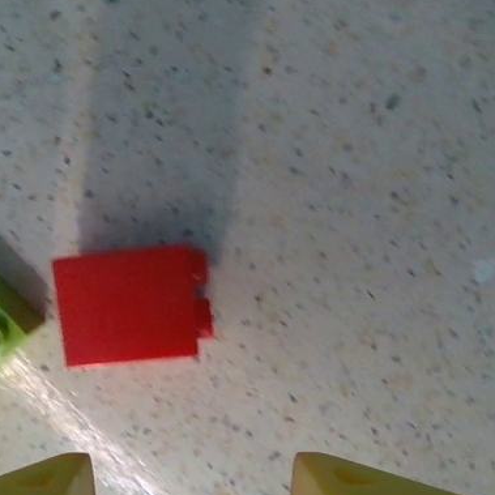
- If a printed copy of the photo were rotated by 180 degrees twice, where would the red lego @ (131, 303) be, right or left?
a) right
b) left
- b
- To hide the red lego @ (131, 303), which half of the photo should you cover, the left or right?
a) right
b) left
- b
